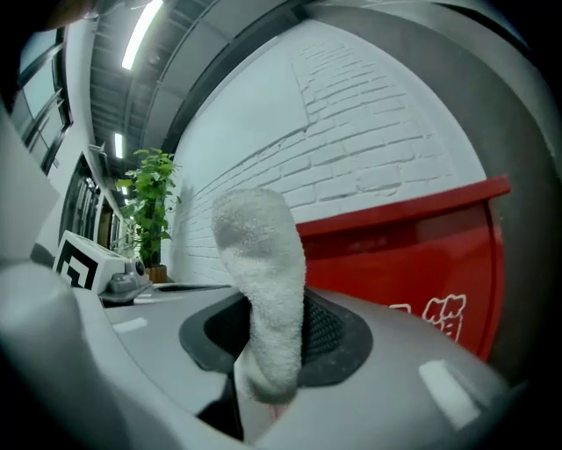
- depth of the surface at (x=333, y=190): 37.5 centimeters
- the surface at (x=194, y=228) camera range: 95.5 centimeters
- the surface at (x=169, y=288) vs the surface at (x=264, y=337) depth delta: 5.1 centimeters
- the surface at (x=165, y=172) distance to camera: 93.6 centimeters
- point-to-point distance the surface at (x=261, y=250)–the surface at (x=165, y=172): 140.7 centimeters
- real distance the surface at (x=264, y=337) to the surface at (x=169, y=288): 13.3 centimeters
